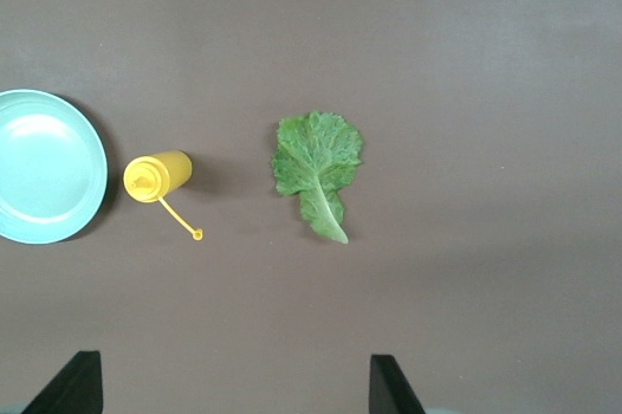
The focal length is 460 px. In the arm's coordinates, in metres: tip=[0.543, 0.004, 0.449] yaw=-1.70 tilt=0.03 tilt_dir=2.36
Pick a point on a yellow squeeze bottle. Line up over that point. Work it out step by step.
Yellow squeeze bottle: at (150, 178)
Spot straight below the gripper: (265, 195)
Offset right in the picture ≈ -0.111 m
Offset up in the picture ≈ 0.039 m
Picture right, in the arm's axes = (cos(yaw), sin(yaw)) = (cos(-1.70), sin(-1.70)) = (-0.129, -0.992)
Picture up, in the arm's axes = (-sin(yaw), cos(yaw)) = (0.992, -0.129)
Move = offset right × picture right + offset up × picture up = -0.111 × (-0.129, -0.992) + 0.039 × (0.992, -0.129) = (0.053, 0.105) m
Goal = tip + move = (0.543, 0.004) + (0.053, 0.105) = (0.596, 0.109) m
Distance to move = √(0.053² + 0.105²) = 0.118 m
Lined up before moving (within 0.02 m)? 0.118 ≥ 0.02, so no
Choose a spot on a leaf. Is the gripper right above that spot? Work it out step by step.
Leaf: at (316, 160)
Spot straight below the gripper: (265, 195)
Offset right in the picture ≈ 0.065 m
Offset up in the picture ≈ 0.048 m
Picture right, in the arm's axes = (cos(yaw), sin(yaw)) = (cos(-1.70), sin(-1.70)) = (-0.129, -0.992)
Picture up, in the arm's axes = (-sin(yaw), cos(yaw)) = (0.992, -0.129)
Move = offset right × picture right + offset up × picture up = 0.065 × (-0.129, -0.992) + 0.048 × (0.992, -0.129) = (0.039, -0.071) m
Goal = tip + move = (0.543, 0.004) + (0.039, -0.071) = (0.582, -0.067) m
Distance to move = √(0.039² + (-0.071)²) = 0.081 m
Lined up (within 0.02 m)? 0.081 ≥ 0.02, so no
